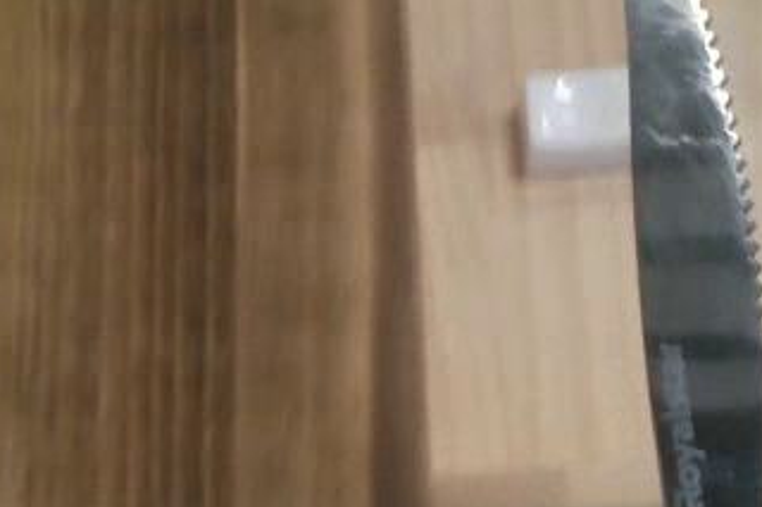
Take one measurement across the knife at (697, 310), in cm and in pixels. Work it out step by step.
Physical span ≈ 1.3 cm
Edge pixels: (644, 316), (760, 304)
Span in pixels = sqrt((760 - 644)^2 + (316 - 304)^2) = 117 px
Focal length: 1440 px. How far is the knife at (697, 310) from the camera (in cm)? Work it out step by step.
Depth = focal length * physical span / span in pixels = 1440 * 1.3 / 117 = 16.0 cm
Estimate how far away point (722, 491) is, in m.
0.168
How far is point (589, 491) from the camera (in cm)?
38.0
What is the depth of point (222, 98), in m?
0.409
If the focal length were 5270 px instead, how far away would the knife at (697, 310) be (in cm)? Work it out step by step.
Depth = focal length * physical span / span in pixels = 5270 * 1.3 / 117 = 58.6 cm
